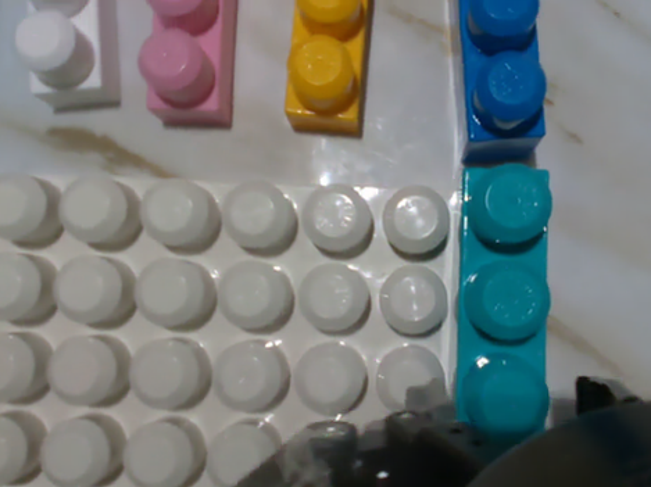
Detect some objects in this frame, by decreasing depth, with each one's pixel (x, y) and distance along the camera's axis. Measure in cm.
1. white toy brick: [70, 50], 25.8 cm
2. pink toy brick: [186, 64], 25.4 cm
3. yellow toy brick: [326, 64], 25.3 cm
4. blue toy brick: [503, 86], 23.4 cm
5. blue toy brick: [504, 293], 20.9 cm

